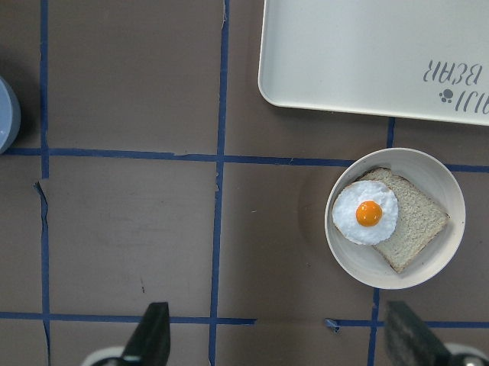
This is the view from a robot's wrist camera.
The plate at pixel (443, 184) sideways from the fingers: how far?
26.4 centimetres right.
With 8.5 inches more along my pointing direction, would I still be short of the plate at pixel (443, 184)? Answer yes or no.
Yes.
